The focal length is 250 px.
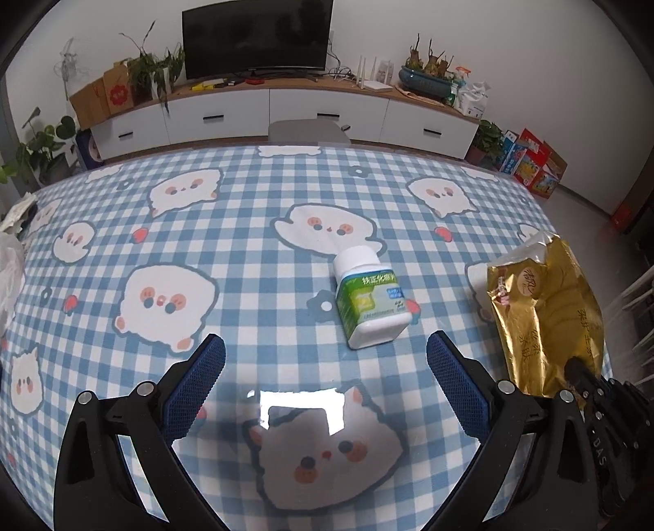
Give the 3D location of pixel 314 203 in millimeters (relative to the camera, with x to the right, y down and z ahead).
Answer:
(-12, -71, 269)

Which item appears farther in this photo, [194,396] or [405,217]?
[405,217]

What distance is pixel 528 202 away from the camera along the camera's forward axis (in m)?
0.360

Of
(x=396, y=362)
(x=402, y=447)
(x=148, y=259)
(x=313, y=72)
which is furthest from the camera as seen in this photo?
(x=313, y=72)

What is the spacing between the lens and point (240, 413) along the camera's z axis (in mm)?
145

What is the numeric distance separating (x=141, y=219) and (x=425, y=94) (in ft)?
4.620

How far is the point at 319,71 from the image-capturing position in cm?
101.7

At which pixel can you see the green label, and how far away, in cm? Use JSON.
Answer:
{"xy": [368, 302], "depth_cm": 15.8}

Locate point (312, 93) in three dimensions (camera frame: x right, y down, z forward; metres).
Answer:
(-0.055, -0.807, 0.960)

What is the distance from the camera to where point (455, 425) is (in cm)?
14.8

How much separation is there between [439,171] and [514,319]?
0.277m

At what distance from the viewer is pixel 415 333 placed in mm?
193

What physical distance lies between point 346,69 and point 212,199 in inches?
49.86

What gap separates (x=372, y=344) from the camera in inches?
7.03

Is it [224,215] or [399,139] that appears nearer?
[224,215]

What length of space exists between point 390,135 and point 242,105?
2.514 ft

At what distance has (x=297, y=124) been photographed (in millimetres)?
836

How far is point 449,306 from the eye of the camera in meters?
0.211
